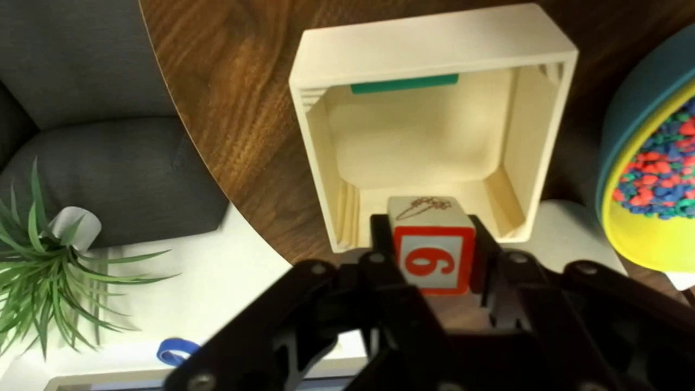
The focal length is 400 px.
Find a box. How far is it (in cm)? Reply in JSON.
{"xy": [418, 136], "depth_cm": 28.7}
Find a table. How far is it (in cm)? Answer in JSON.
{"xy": [244, 119], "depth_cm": 28.1}
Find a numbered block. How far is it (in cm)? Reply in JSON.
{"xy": [432, 258], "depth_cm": 14.8}
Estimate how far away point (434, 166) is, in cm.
30.6
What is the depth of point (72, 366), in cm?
101.8
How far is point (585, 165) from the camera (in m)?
0.300
